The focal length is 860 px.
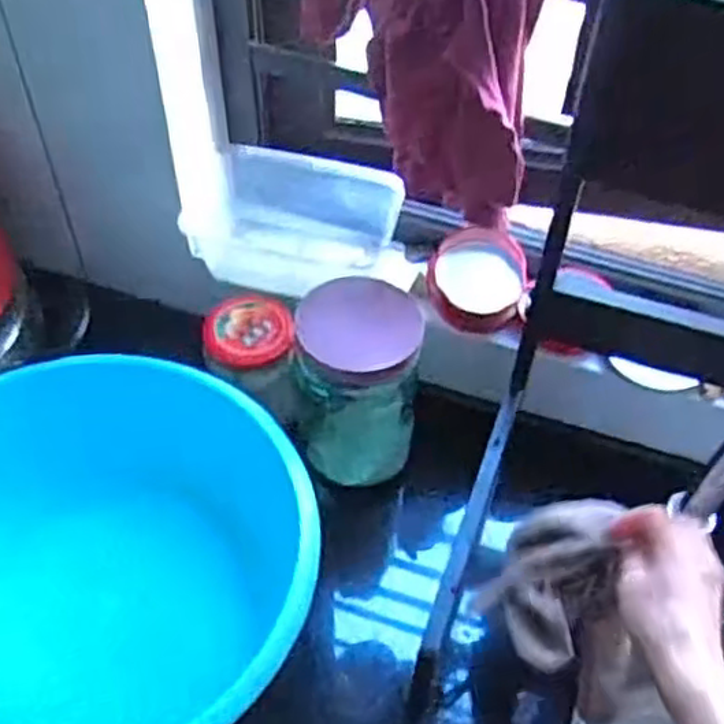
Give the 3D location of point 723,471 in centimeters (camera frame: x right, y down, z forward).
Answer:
(23.2, 7.0, 53.7)

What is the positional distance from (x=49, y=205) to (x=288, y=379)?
256mm

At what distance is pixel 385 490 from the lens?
0.761 meters

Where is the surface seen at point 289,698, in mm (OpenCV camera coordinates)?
(-53, 250, 627)

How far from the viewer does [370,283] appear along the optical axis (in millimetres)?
651

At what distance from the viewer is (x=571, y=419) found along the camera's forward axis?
69.3cm

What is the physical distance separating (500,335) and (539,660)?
27.2 centimetres

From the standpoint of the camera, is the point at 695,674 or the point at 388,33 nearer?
the point at 695,674

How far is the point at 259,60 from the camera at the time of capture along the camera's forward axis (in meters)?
0.684

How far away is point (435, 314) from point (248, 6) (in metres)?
0.264

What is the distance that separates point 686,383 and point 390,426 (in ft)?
0.766

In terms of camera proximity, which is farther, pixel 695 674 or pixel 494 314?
pixel 494 314

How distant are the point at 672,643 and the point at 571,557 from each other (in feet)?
0.361

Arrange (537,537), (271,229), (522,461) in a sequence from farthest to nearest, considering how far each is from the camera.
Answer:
1. (522,461)
2. (271,229)
3. (537,537)

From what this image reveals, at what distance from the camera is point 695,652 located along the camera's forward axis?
46.9cm

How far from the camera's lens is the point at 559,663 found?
52.8cm

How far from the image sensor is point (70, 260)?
78.8 cm

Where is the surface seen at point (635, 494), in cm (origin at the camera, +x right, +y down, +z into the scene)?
(26.0, 12.6, 79.8)

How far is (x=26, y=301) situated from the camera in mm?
725

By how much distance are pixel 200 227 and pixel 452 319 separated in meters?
0.212

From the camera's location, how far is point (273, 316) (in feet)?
2.291

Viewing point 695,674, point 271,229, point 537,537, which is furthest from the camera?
point 271,229
